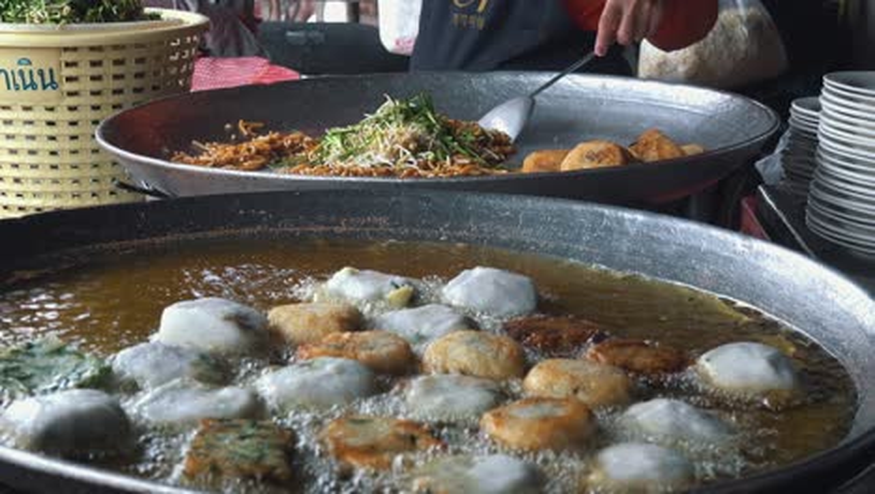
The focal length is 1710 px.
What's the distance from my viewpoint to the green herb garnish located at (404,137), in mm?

Depth: 1662 millimetres.

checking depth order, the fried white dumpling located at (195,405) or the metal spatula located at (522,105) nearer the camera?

Should be the fried white dumpling.

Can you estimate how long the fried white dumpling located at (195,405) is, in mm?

82 millimetres or so.

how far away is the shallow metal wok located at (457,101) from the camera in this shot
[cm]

Roughly 188.1 centimetres from the viewpoint.

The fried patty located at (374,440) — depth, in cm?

Approximately 105.8 centimetres.

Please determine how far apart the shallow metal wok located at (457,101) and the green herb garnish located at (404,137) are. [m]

Estimated: 0.232 metres.

